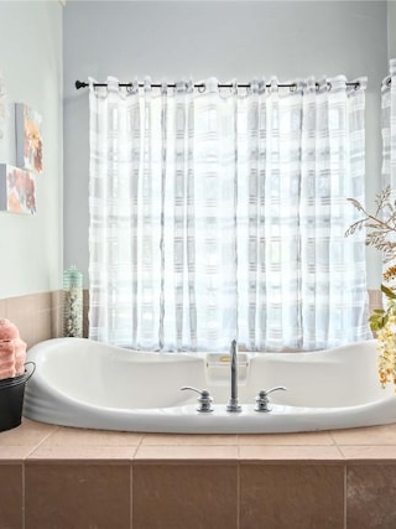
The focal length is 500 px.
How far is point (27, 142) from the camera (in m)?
2.395
